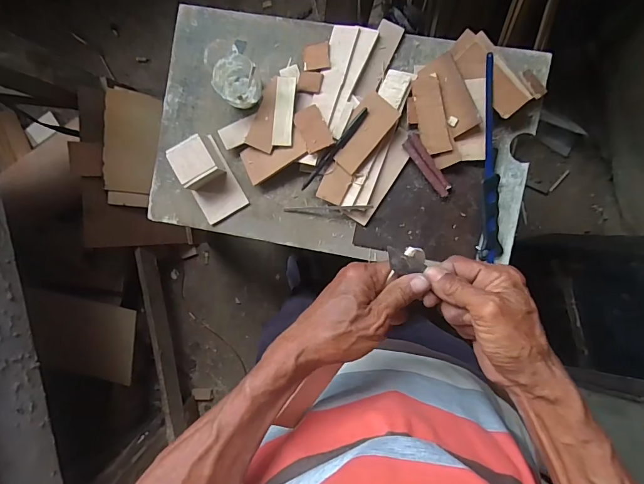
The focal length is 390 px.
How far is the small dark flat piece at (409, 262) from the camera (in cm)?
33.2
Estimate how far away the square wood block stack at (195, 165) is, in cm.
60.4
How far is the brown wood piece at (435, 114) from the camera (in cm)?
56.9
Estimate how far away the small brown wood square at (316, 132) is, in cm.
57.9
